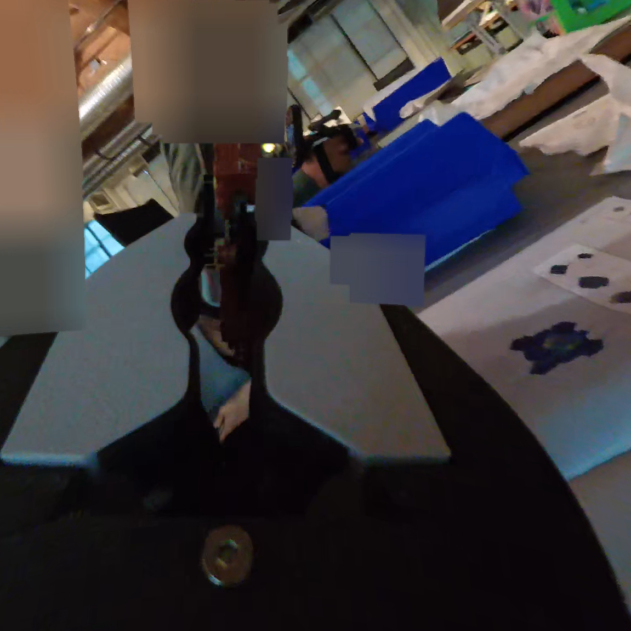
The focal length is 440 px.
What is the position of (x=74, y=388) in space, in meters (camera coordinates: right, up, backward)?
(-0.040, -0.012, -0.069)

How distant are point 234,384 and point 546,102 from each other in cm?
56.6

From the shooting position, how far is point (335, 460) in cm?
7.0

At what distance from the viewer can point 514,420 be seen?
0.259 ft

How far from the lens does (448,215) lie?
41.3cm

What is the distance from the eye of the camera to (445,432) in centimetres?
7.5

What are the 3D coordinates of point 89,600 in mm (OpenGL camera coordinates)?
(-24, -29, -47)

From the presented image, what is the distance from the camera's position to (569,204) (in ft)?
1.293

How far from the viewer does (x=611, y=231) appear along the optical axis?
33.0 cm

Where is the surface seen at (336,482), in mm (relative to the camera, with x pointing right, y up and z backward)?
(1, -22, -65)

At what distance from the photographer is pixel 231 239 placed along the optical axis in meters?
0.117

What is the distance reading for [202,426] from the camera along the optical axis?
1.281 feet

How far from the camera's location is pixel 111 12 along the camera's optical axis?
3.374 metres
